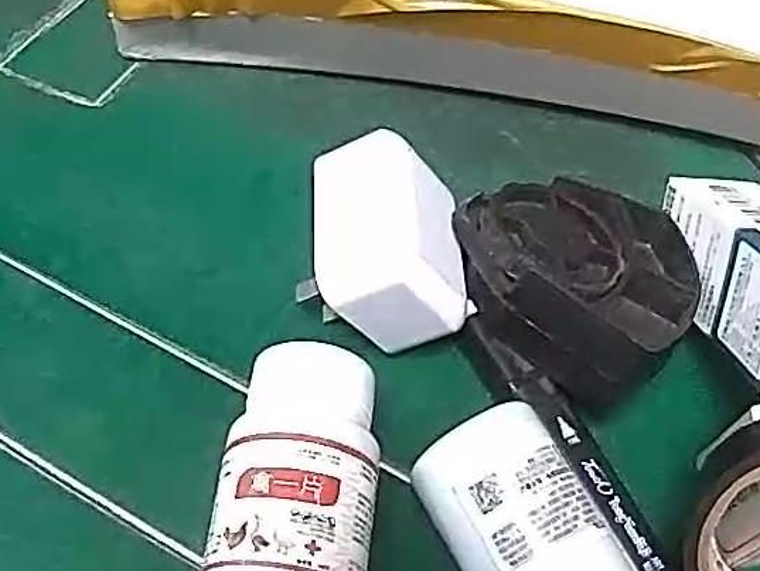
**At which pixel can you see a white adapter, and how far away, in millimetres?**
x=388, y=241, 202 mm

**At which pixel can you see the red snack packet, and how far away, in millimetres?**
I can't see the red snack packet here.

